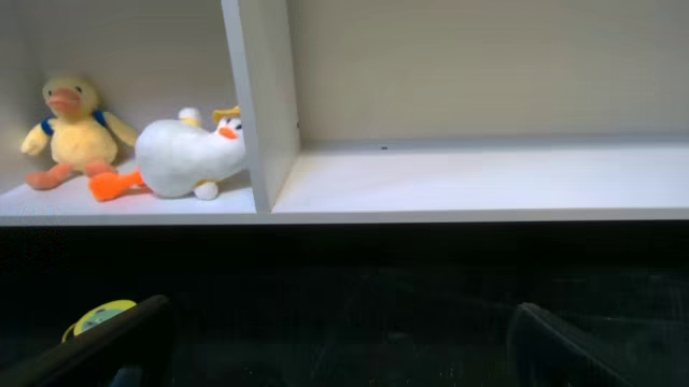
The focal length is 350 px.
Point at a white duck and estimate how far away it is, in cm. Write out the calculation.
Pixel: (190, 157)
Edges: (166, 121), (168, 197)
Span in the image = √((168 − 166)² + (197 − 121)²) = 76 px
True span ≈ 7.3 cm
Distance from the camera = focal length × true span ÷ span in the image = 350 × 7.3 ÷ 76 = 33.6 cm
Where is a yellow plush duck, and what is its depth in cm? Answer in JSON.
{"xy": [75, 132], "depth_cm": 39.7}
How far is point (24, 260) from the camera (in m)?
0.422
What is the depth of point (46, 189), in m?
0.383
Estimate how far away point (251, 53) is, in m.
0.277
